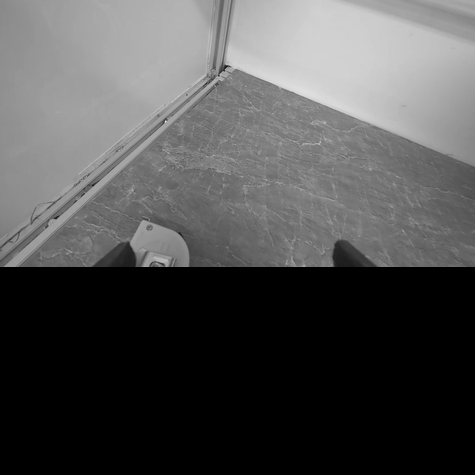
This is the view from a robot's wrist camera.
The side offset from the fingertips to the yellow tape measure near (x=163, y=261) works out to 0.052 m to the left.
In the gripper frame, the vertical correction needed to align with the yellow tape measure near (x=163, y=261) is 0.066 m down.
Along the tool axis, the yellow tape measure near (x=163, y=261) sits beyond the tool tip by 0.041 m.
